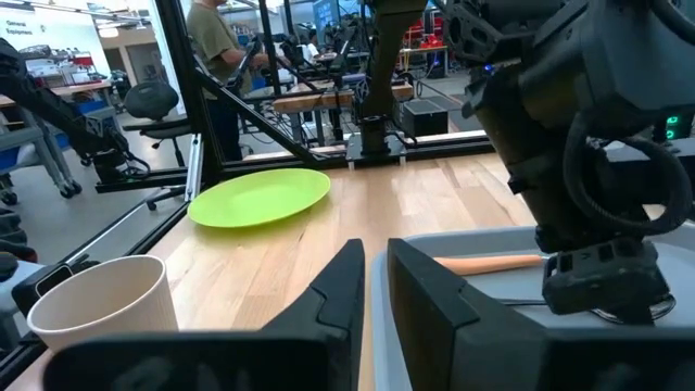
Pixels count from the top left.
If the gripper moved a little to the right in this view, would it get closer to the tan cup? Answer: no
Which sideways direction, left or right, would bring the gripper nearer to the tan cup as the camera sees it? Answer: left
